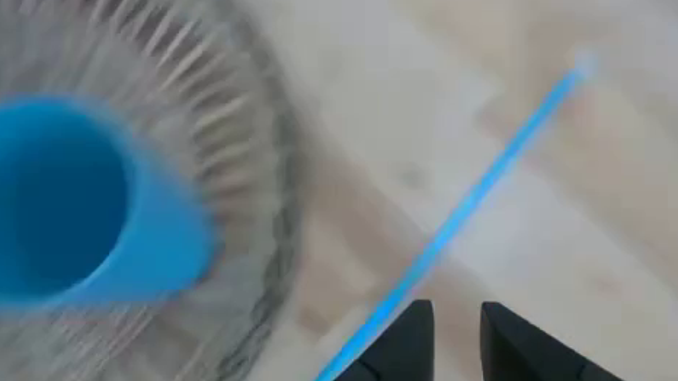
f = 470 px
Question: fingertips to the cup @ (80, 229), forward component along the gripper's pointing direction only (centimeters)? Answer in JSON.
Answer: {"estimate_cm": 11.4}

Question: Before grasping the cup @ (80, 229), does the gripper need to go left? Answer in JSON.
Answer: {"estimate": true}

